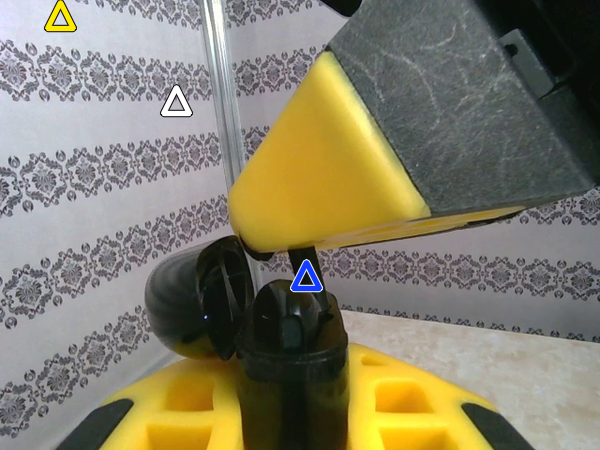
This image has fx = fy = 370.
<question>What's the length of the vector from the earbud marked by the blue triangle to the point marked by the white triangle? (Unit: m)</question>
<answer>0.691</answer>
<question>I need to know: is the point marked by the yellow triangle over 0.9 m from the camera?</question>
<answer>no</answer>
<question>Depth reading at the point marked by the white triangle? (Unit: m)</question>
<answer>0.689</answer>
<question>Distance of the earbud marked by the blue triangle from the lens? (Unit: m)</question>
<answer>0.084</answer>
